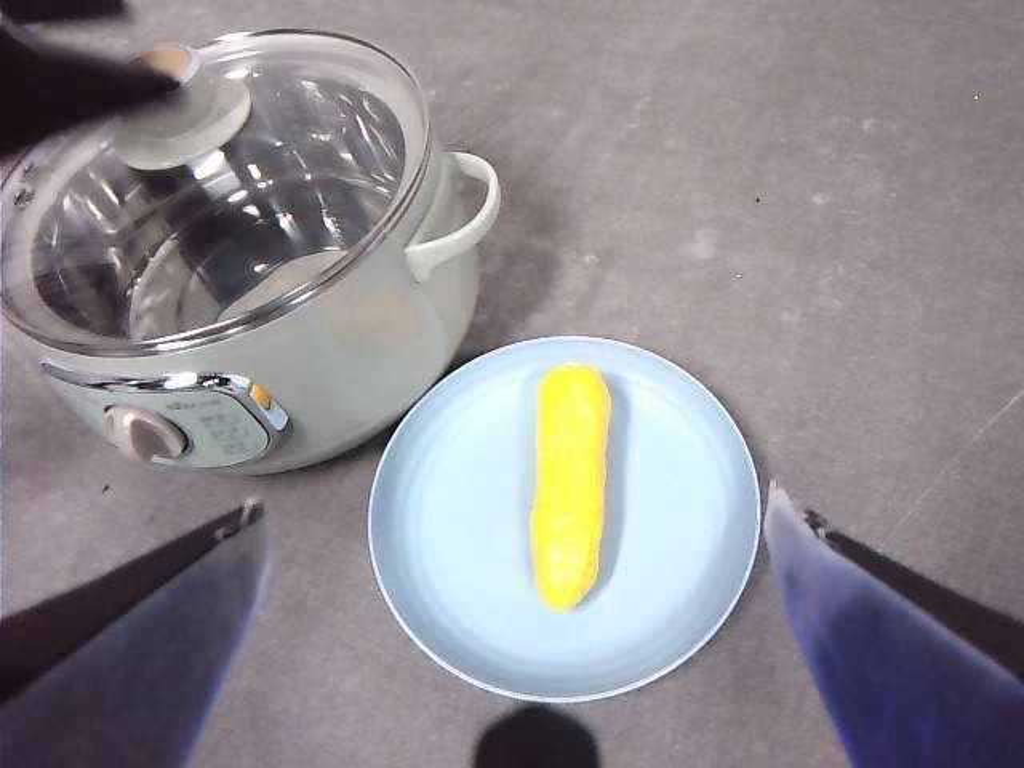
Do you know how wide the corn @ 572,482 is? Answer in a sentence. For the corn @ 572,482, the width is 35 millimeters.
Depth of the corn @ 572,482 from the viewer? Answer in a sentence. The camera is separated from the corn @ 572,482 by 358 millimeters.
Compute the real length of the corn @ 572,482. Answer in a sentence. Measured along its longest side, the corn @ 572,482 is about 128 millimeters.
